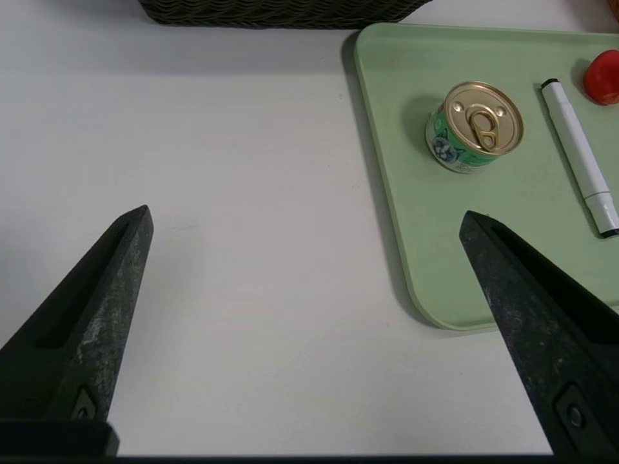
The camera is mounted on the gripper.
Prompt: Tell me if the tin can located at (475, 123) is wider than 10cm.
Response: No

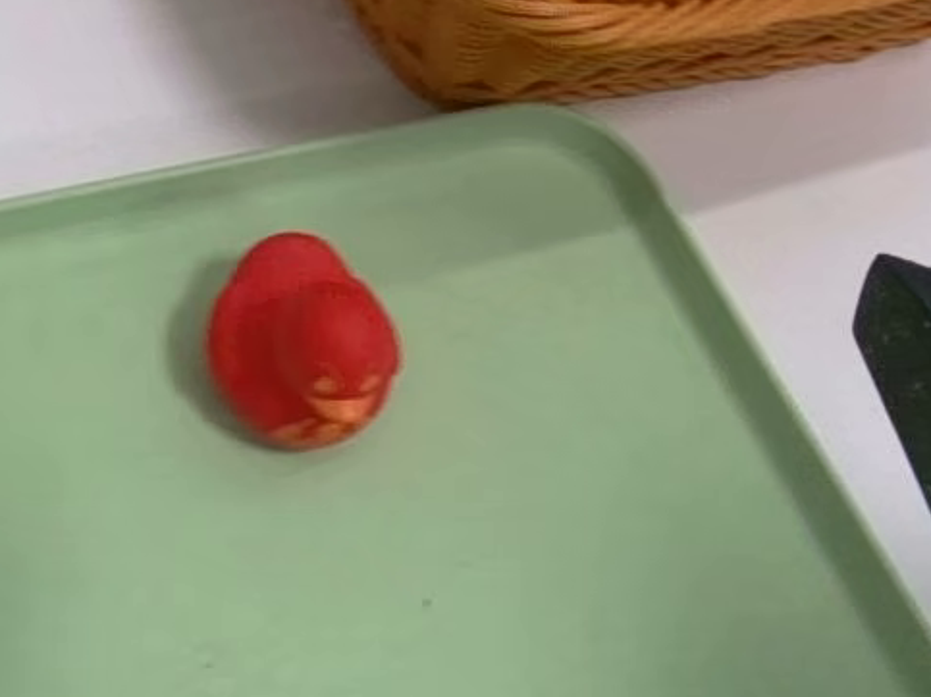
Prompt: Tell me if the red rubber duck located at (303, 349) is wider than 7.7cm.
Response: No

